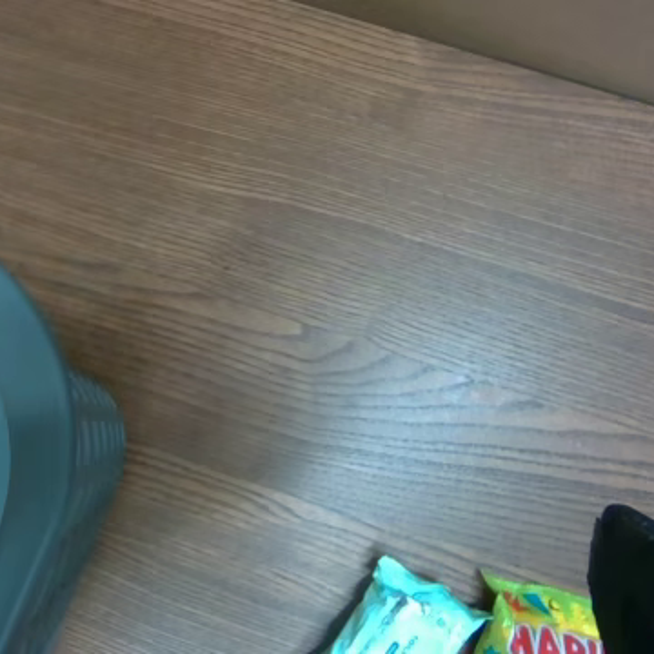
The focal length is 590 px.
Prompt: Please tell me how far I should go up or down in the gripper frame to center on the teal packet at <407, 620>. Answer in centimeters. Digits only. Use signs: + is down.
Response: 27

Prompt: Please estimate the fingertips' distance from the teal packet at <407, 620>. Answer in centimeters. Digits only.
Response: 34

